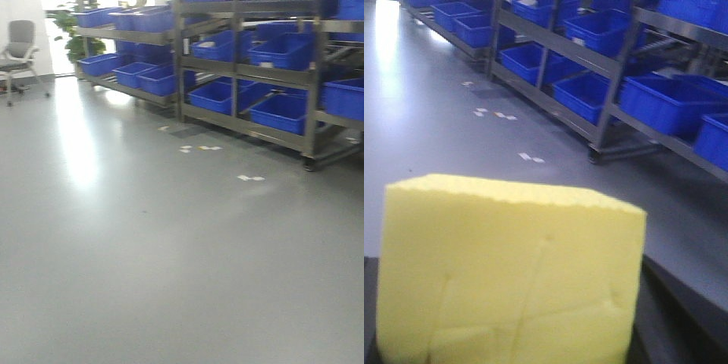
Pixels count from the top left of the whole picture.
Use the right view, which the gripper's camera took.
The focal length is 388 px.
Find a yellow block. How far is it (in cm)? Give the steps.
Location: (513, 278)
Edges: (379, 272), (638, 293)
Apparent size = √((638 - 379)² + (293 - 272)²) = 260 px
Real size ≈ 5.8 cm
Distance = focal length · real size / apparent size = 388 · 5.8 / 260 = 8.7 cm
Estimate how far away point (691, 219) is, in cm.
188.1
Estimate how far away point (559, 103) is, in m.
2.585
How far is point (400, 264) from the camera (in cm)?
8.0
